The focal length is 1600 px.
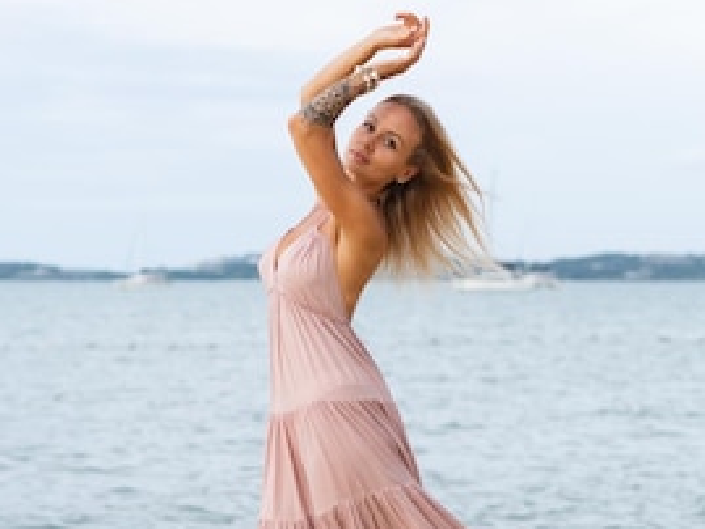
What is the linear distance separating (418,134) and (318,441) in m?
1.02

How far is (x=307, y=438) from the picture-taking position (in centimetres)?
496

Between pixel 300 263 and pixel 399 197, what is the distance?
432 millimetres

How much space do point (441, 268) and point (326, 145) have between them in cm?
74

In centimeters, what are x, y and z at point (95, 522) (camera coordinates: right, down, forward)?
(-253, 254, 1577)

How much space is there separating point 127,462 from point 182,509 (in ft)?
16.0

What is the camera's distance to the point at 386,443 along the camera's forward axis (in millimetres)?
5006

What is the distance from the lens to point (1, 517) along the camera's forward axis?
16159mm

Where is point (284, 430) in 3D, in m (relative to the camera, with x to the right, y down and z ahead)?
(-0.21, 0.52, 5.02)

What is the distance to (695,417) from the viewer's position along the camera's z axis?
28603mm

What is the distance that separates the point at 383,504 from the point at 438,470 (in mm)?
16225

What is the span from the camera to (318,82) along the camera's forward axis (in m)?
4.89

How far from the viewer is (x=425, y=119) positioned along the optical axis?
513cm

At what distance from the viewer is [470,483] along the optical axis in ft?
63.9

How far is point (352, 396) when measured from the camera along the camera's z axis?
16.4ft

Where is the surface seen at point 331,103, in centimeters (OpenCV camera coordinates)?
(-6, -48, 483)

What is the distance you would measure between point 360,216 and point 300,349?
46 cm

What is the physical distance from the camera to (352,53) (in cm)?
485
